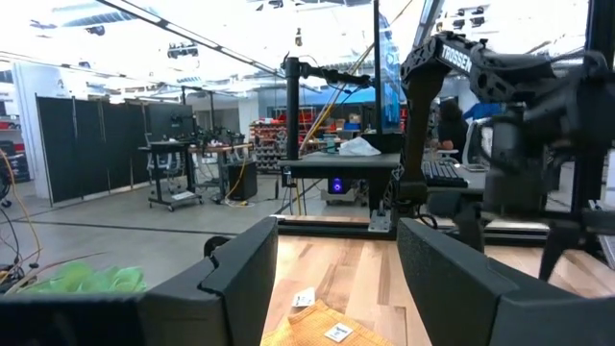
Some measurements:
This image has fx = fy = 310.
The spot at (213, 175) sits 5.02 metres from the camera.
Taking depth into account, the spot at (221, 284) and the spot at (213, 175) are 5.19 metres apart.
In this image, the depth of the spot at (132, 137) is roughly 5.15 metres.
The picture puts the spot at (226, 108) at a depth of 5.37 metres.
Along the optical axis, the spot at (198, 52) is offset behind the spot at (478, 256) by 5.07 metres.
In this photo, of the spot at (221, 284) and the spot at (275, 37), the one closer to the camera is the spot at (221, 284).
